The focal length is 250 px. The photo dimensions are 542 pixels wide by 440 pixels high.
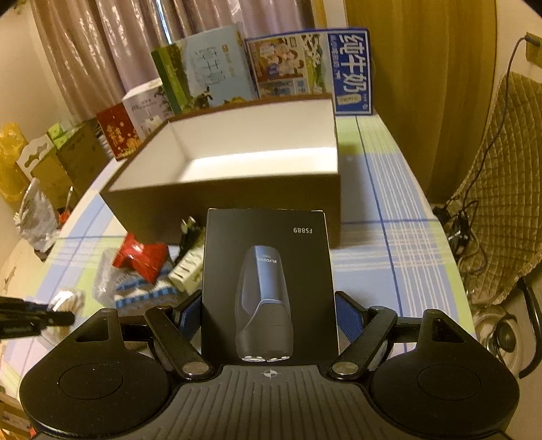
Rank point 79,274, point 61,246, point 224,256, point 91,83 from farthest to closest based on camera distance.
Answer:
point 91,83
point 61,246
point 79,274
point 224,256

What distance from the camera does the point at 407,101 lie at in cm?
61.6

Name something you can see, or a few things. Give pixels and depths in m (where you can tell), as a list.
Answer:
- quilted chair (501, 189)
- open brown cardboard box (219, 203)
- black shaver box (267, 284): 0.111 m

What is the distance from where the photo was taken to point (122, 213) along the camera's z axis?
348 millimetres

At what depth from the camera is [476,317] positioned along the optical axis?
33.4 centimetres

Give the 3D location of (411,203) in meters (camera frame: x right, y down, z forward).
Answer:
(0.217, -0.027, 0.352)

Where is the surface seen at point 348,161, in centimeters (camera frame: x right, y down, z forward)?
(14.2, -10.9, 44.9)

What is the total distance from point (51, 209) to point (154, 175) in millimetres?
1013

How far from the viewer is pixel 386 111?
2.132ft

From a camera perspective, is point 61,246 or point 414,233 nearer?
point 414,233

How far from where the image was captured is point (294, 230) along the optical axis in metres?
0.14

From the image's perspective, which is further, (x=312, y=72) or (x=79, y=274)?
(x=312, y=72)

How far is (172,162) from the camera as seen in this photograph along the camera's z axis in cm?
51.5

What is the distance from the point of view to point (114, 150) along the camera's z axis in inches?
25.45

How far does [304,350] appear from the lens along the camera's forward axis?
0.10m

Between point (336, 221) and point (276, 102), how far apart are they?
26.8 cm

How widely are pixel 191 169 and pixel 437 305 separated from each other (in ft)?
1.71

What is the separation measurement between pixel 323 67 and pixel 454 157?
596 millimetres
